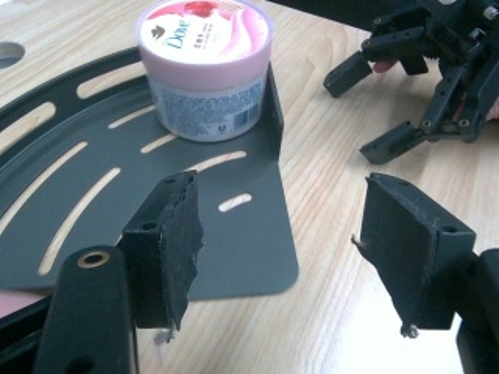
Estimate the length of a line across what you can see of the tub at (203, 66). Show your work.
Real span ≈ 8.3 cm
Edge pixels: (147, 70), (267, 70)
Apparent span = 267 − 147 = 120 px
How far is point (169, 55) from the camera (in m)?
0.215
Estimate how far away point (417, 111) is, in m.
0.306
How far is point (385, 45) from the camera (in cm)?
27.0
